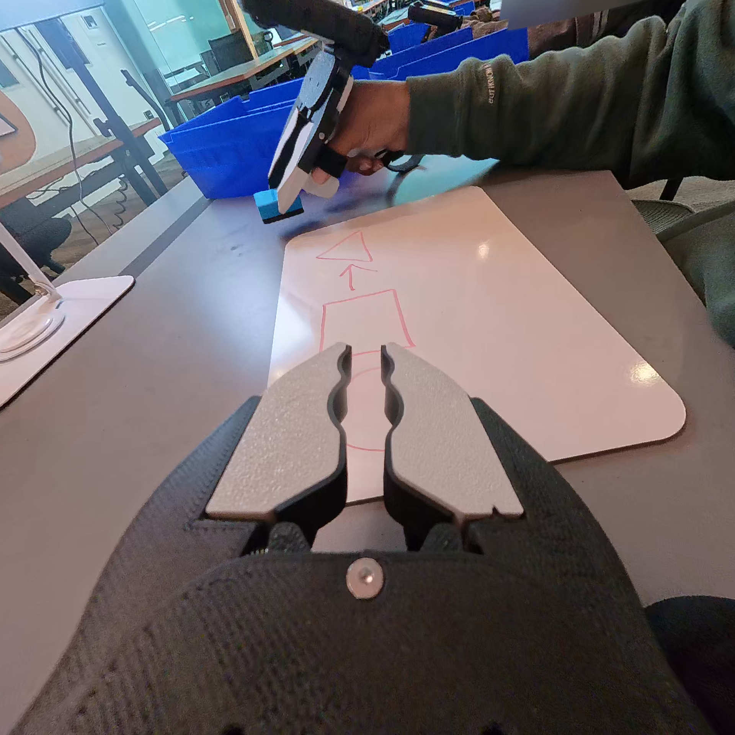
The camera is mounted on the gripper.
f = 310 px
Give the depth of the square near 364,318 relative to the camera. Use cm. Maybe 25.2cm.
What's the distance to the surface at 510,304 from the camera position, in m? The depth is 0.224m.
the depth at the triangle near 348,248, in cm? I'd say 32.9cm.
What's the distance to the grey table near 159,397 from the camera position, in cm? Roughly 25.1cm.
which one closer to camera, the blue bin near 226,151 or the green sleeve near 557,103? Closer: the green sleeve
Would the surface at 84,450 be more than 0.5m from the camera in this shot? no
